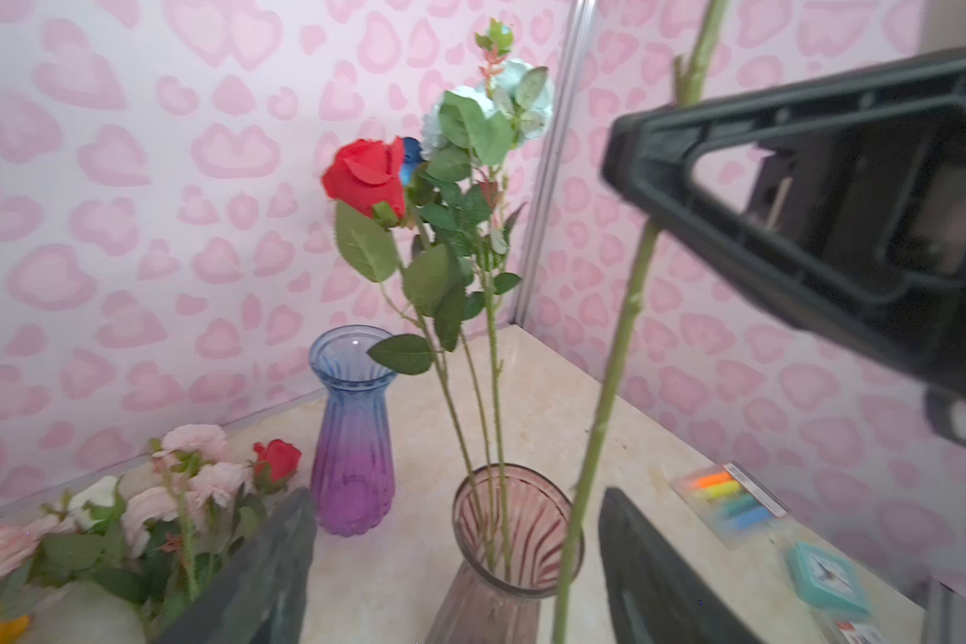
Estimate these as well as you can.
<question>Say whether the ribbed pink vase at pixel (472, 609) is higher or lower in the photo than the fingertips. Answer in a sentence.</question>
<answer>The ribbed pink vase at pixel (472, 609) is lower in the photo.</answer>
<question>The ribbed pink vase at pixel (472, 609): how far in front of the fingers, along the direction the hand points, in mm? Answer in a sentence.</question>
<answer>In the pointing direction, the distance still to close between the jaws and the ribbed pink vase at pixel (472, 609) is 111 millimetres.</answer>
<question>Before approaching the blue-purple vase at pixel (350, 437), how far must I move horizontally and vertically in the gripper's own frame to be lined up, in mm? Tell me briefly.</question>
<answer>It's 105 millimetres to the left and 255 millimetres down.</answer>
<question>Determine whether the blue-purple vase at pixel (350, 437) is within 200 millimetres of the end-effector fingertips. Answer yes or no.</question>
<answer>no</answer>
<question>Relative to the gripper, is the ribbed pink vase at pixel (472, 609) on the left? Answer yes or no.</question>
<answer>no</answer>
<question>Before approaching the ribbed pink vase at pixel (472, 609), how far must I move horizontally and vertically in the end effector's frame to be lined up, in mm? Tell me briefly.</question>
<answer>Go 17 millimetres to the right and 263 millimetres down.</answer>
